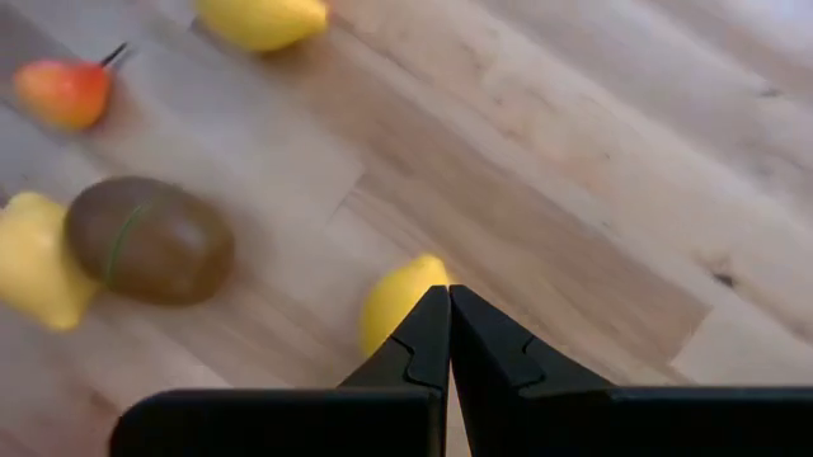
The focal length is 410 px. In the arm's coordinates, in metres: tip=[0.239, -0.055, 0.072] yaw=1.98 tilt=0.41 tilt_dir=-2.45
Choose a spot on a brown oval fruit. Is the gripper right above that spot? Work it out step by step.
Brown oval fruit: pixel (150, 239)
Going straight down, the gripper lands at: (459, 274)
Gap right in the picture: about -0.120 m
Gap up in the picture: about 0.016 m
Picture right, in the arm's axes = (cos(yaw), sin(yaw)) = (cos(1.98), sin(1.98)) = (-0.398, 0.917)
Picture up, in the arm's axes = (-sin(yaw), cos(yaw)) = (-0.917, -0.398)
Move = gap right * picture right + gap up * picture up = -0.120 * (-0.398, 0.917) + 0.016 * (-0.917, -0.398) = (0.033, -0.116) m
Target = tip + move = (0.239, -0.055) + (0.033, -0.116) = (0.272, -0.171) m
Distance to move = sqrt(0.033^2 + (-0.116)^2) = 0.121 m
Lined up (within 0.02 m)? 0.121 >= 0.02, so no
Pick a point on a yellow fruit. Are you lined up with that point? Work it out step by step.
Yellow fruit: pixel (396, 293)
Going straight down, the gripper lands at: (459, 274)
Gap right in the picture: about -0.025 m
Gap up in the picture: about -0.005 m
Picture right, in the arm's axes = (cos(yaw), sin(yaw)) = (cos(1.98), sin(1.98)) = (-0.398, 0.917)
Picture up, in the arm's axes = (-sin(yaw), cos(yaw)) = (-0.917, -0.398)
Move = gap right * picture right + gap up * picture up = -0.025 * (-0.398, 0.917) + (-0.005) * (-0.917, -0.398) = (0.015, -0.021) m
Target = tip + move = (0.239, -0.055) + (0.015, -0.021) = (0.254, -0.076) m
Distance to move = sqrt(0.015^2 + (-0.021)^2) = 0.026 m
Lined up (within 0.02 m)? 0.026 >= 0.02, so no
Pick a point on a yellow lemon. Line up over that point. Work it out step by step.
Yellow lemon: pixel (48, 290)
Going straight down, the gripper lands at: (459, 274)
Gap right in the picture: about -0.175 m
Gap up in the picture: about -0.006 m
Picture right, in the arm's axes = (cos(yaw), sin(yaw)) = (cos(1.98), sin(1.98)) = (-0.398, 0.917)
Picture up, in the arm's axes = (-sin(yaw), cos(yaw)) = (-0.917, -0.398)
Move = gap right * picture right + gap up * picture up = -0.175 * (-0.398, 0.917) + (-0.006) * (-0.917, -0.398) = (0.075, -0.158) m
Target = tip + move = (0.239, -0.055) + (0.075, -0.158) = (0.314, -0.213) m
Distance to move = sqrt(0.075^2 + (-0.158)^2) = 0.175 m
Lined up to begin with (within 0.02 m)? 0.175 >= 0.02, so no
